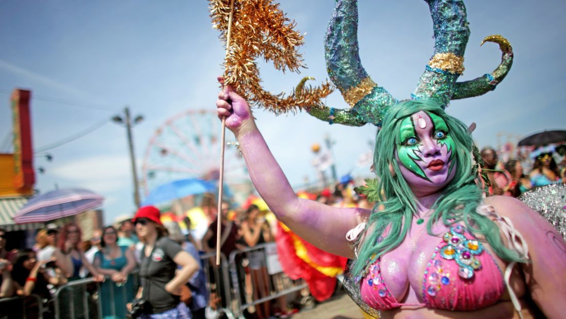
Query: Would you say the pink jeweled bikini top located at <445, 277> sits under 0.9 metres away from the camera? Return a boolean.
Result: false
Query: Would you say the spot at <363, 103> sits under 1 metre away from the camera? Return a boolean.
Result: false
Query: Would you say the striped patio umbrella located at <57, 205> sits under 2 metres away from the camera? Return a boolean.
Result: false
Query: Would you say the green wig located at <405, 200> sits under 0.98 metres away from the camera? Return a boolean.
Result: false
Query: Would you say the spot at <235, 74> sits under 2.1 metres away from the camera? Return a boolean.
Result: true
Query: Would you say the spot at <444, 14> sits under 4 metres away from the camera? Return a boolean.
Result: true
